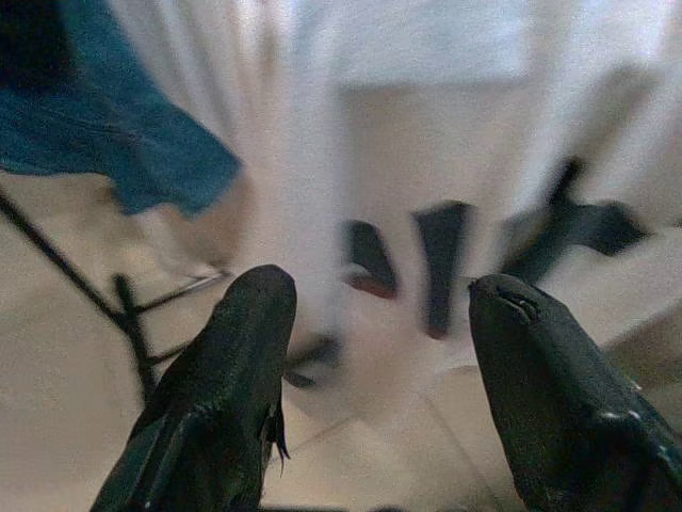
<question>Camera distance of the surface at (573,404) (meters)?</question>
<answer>0.061 m</answer>
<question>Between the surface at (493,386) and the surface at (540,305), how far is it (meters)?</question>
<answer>0.020 m</answer>
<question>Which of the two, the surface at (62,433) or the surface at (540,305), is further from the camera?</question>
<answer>the surface at (62,433)</answer>
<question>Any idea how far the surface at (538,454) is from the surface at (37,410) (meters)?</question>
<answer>1.007 m</answer>
